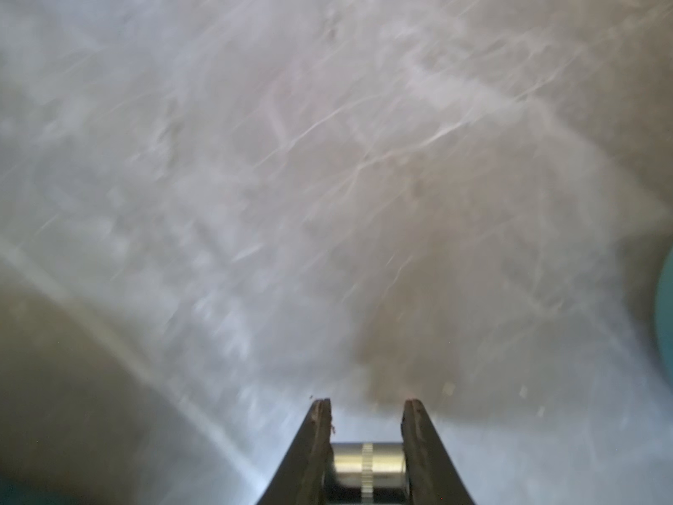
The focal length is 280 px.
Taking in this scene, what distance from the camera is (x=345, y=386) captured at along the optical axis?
0.385 feet

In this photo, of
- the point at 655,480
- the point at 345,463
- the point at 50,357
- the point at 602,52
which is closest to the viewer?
the point at 345,463

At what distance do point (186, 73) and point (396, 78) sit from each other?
103mm

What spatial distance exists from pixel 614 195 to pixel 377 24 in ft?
0.413

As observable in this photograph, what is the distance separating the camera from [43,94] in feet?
0.518

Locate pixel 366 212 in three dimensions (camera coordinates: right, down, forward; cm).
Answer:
(1.4, -1.6, 12.3)

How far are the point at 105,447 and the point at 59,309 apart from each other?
62 mm

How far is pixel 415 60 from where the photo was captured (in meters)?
0.129

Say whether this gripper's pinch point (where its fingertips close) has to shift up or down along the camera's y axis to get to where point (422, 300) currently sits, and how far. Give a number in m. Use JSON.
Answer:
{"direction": "up", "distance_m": 0.033}

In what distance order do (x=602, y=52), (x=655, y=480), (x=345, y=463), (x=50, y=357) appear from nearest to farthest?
(x=345, y=463) → (x=655, y=480) → (x=602, y=52) → (x=50, y=357)

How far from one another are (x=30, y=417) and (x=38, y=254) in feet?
0.226

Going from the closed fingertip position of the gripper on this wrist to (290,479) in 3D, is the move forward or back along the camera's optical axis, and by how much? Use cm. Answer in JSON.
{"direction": "back", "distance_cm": 3.0}

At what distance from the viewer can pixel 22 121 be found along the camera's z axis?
0.158 meters

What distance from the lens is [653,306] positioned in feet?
0.333

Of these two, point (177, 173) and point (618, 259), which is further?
point (177, 173)

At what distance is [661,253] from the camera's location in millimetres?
103

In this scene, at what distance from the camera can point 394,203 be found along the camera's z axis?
12.2 cm

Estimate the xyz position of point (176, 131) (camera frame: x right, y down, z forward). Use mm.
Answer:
(-76, -54, 143)

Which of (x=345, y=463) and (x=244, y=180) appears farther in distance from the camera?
(x=244, y=180)

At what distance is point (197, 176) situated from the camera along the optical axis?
0.138 m

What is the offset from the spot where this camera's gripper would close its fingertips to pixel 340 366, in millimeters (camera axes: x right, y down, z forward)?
(-6, -7, 24)

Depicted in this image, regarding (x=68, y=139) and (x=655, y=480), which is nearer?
(x=655, y=480)

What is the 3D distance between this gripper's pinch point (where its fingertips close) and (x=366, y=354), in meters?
0.026

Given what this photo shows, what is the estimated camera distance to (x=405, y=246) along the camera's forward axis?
11.9 centimetres

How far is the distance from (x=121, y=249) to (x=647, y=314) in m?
0.225

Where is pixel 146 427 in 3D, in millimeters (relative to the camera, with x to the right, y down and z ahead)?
(-82, 71, 130)

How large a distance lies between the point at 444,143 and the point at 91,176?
0.168 meters
